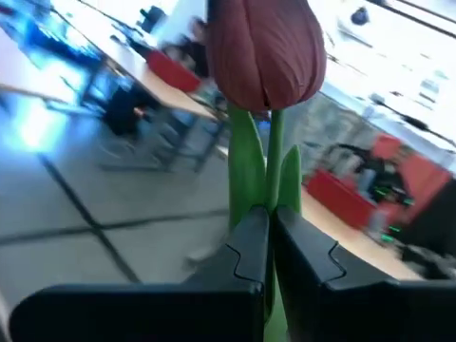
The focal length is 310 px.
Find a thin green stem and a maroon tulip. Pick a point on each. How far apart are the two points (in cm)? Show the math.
Thin green stem: pixel (274, 152), depth ≈ 10.3 cm
Maroon tulip: pixel (265, 39), depth ≈ 8.9 cm
Gap in the image plane ≈ 3.2 cm
Depth gap = 10.3 − 8.9 = 1.4 cm
Total distance = √(gap in the image plane² + depth gap²) = √(3.2² + 1.4²) = 3.5 cm
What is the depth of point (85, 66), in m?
4.779
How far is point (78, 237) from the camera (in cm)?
192.5
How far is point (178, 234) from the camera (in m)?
2.569
